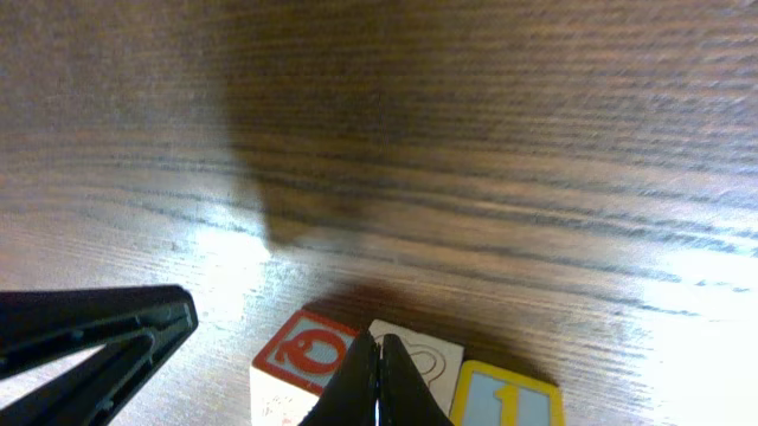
The TCP, moving up or down in the tool frame to center on the red-lettered block at (299, 360), needs to go 2 cm down.
The approach depth from the fingertips to the red-lettered block at (299, 360) is about 2 cm.
In the photo, the red-lettered block at (299, 360) is found to the left of the gripper.
